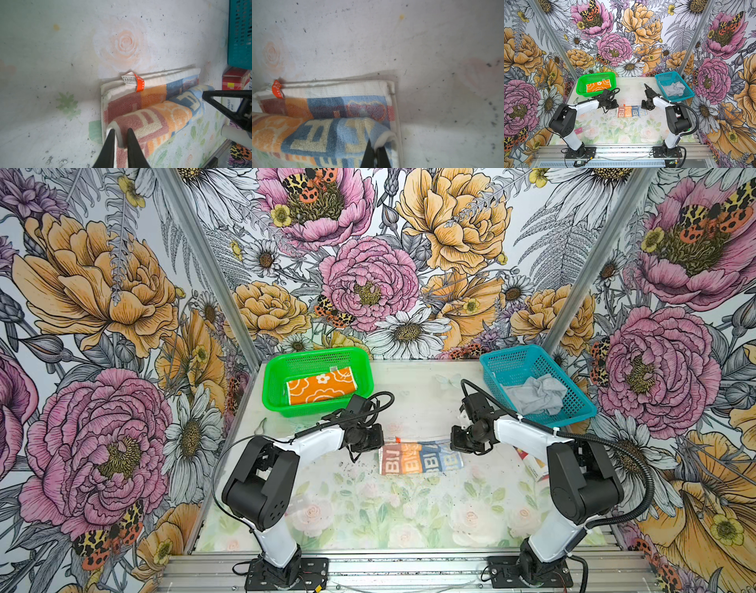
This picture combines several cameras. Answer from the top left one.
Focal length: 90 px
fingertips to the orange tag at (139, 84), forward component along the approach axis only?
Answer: 6.4 cm forward.
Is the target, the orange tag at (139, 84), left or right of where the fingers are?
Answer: Hmm, right.
